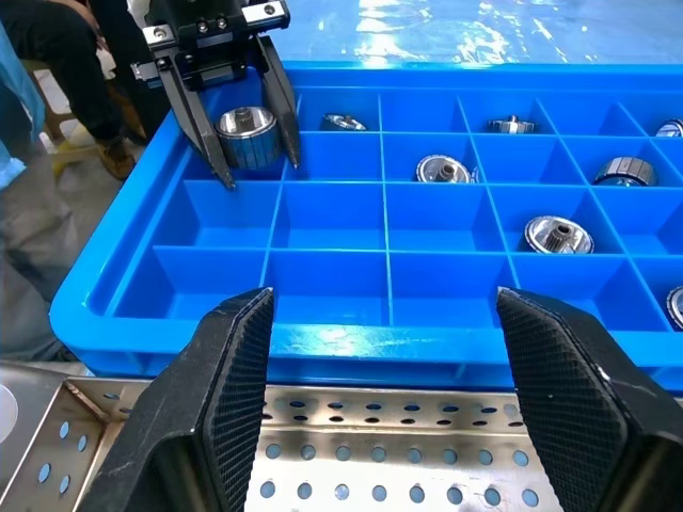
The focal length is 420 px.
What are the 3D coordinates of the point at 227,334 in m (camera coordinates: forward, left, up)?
(0.075, 0.019, -0.014)

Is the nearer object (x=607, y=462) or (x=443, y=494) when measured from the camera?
(x=607, y=462)

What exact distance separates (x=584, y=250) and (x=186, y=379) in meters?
0.205

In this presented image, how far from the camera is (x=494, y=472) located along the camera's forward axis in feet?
0.563

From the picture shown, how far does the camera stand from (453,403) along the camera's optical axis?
157mm

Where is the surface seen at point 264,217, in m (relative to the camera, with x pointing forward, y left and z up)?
(0.239, 0.041, 0.024)

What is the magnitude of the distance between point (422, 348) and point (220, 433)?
0.294ft

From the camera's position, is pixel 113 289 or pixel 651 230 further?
pixel 651 230

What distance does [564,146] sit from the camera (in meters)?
0.248

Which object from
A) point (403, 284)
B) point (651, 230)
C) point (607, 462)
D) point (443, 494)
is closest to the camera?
point (607, 462)

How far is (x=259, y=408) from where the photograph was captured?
85mm

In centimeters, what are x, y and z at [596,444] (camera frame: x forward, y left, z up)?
(6.5, -4.0, -2.9)

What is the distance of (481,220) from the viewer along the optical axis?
0.226m

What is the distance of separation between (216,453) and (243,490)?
0.021m

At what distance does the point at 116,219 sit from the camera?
185 mm

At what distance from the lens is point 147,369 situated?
152 millimetres

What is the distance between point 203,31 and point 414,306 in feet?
0.580

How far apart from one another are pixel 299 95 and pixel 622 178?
205mm

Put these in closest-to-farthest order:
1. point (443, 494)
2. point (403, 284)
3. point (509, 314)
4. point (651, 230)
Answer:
point (509, 314)
point (443, 494)
point (403, 284)
point (651, 230)

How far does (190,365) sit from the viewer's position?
6.9 cm

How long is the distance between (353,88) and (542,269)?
170 millimetres

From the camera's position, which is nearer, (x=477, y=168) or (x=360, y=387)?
(x=360, y=387)

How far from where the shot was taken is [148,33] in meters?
0.214
